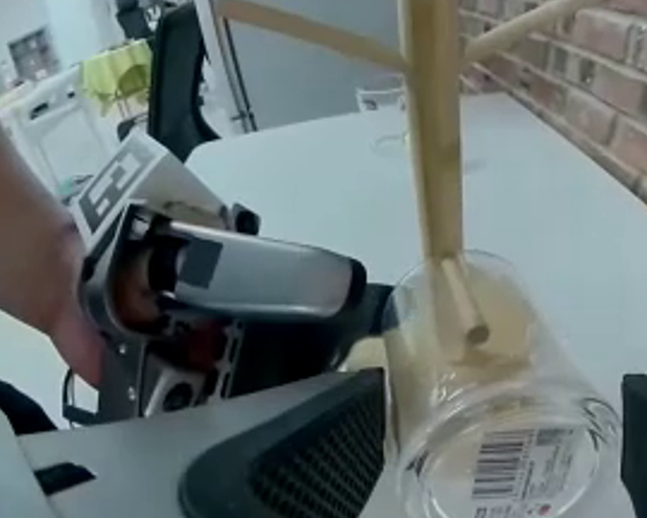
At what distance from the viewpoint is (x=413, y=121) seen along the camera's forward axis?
4.94 inches

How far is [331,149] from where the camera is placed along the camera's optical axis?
22.42 inches

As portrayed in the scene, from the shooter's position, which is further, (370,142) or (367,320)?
(370,142)

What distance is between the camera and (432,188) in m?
0.140

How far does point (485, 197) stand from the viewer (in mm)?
391

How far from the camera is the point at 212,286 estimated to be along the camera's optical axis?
0.167 m

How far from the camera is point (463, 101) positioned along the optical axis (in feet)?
1.993

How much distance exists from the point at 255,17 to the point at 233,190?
445 millimetres

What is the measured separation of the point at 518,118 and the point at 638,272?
37.5 centimetres

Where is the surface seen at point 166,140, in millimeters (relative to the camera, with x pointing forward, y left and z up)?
(1017, 440, 299)

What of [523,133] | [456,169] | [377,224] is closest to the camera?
[456,169]

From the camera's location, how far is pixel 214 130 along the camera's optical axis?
1.308 metres

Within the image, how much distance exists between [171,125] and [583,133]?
103.0 cm

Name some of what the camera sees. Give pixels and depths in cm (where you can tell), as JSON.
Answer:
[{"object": "cup", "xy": [494, 449]}, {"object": "mug tree", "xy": [430, 10], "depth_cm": 9.5}]

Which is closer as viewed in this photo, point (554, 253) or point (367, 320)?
point (367, 320)

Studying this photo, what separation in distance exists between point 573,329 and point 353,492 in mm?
241

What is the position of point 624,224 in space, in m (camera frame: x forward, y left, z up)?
(0.292, -0.312, 0.028)

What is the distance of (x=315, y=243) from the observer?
1.356 ft
